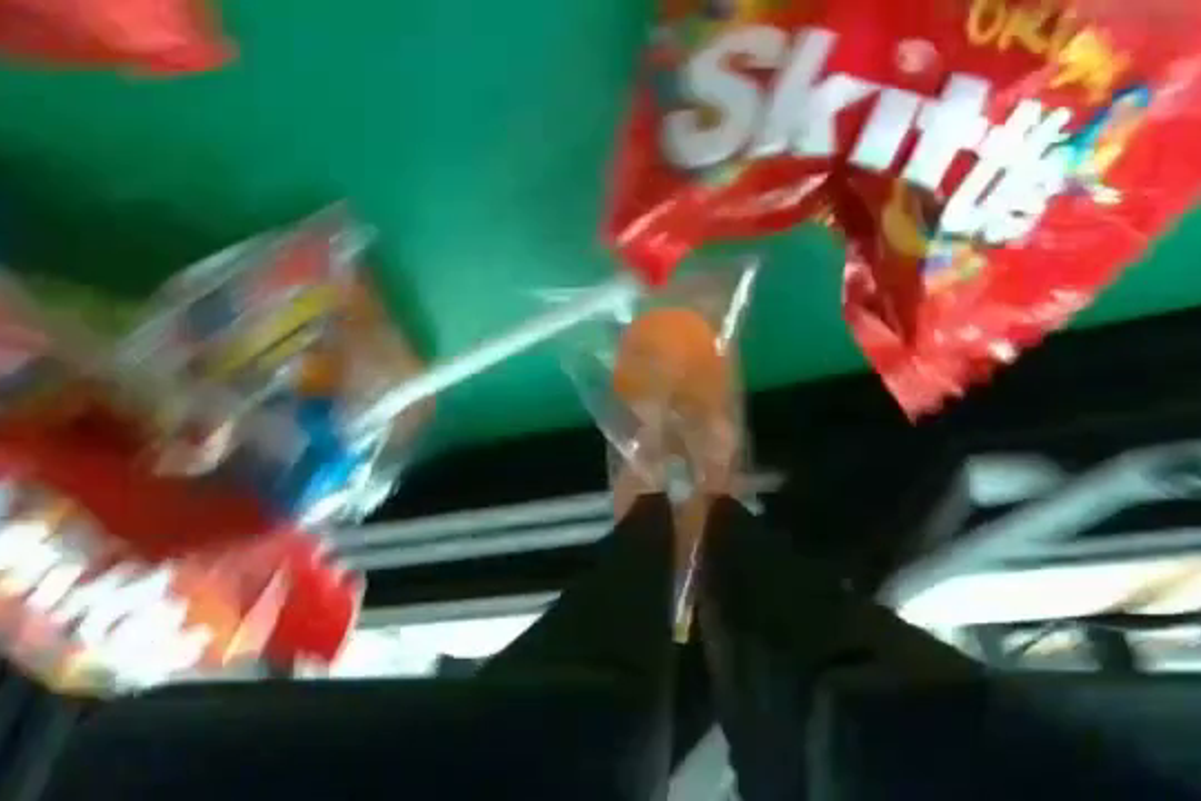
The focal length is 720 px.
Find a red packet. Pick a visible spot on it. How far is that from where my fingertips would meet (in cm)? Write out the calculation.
Where the fingertips would meet: pixel (695, 526), depth ≈ 10.9 cm
Red packet: pixel (997, 134), depth ≈ 7.7 cm
Forward = object depth - fingertip depth = 7.7 - 10.9 = -3.2 cm
Right of the fingertips ≈ 3.0 cm
Down from the fingertips ≈ -4.8 cm
Distance = √(forward² + right² + down²) = √((-3.2)² + 3.0² + (-4.8)²) = 6.5 cm
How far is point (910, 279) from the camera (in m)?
0.088
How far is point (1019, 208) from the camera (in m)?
0.083
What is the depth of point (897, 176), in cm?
8.2
